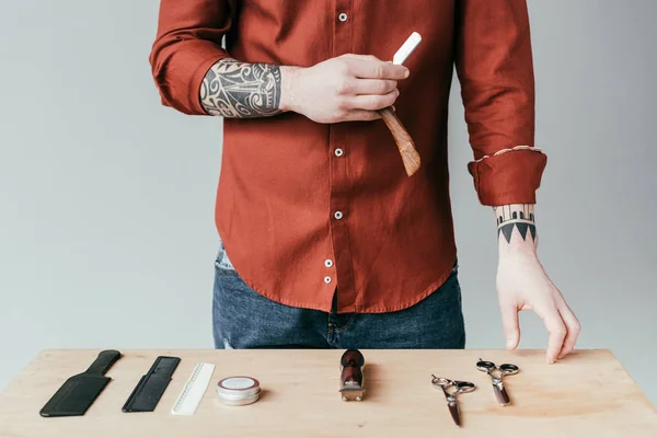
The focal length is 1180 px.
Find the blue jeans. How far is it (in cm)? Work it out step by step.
Pixel: (333, 326)
Opposite edges: (212, 313), (462, 326)
Apparent size = sqrt((462 - 212)**2 + (326 - 313)**2) = 250 px
Physical size ~ 39.8 cm
Distance from the camera = focal length * physical size / apparent size = 1180 * 39.8 / 250 = 187.9 cm
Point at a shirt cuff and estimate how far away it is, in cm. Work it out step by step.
Pixel: (508, 175)
Opposite edges: (474, 187), (546, 163)
Apparent size = sqrt((546 - 474)**2 + (187 - 163)**2) = 76 px
Physical size ~ 11.6 cm
Distance from the camera = focal length * physical size / apparent size = 1180 * 11.6 / 76 = 180.1 cm
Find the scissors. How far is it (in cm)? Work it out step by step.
Pixel: (452, 393)
Opposite edges: (447, 379), (460, 426)
Apparent size = sqrt((460 - 447)**2 + (426 - 379)**2) = 49 px
Physical size ~ 6.6 cm
Distance from the camera = focal length * physical size / apparent size = 1180 * 6.6 / 49 = 158.9 cm
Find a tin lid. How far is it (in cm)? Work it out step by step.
Pixel: (238, 388)
Opposite edges: (217, 389), (258, 385)
Apparent size = sqrt((258 - 217)**2 + (389 - 385)**2) = 41 px
Physical size ~ 5.5 cm
Distance from the camera = focal length * physical size / apparent size = 1180 * 5.5 / 41 = 158.3 cm
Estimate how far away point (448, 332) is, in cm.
190.8
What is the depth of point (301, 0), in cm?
181.0
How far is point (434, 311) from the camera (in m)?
1.887
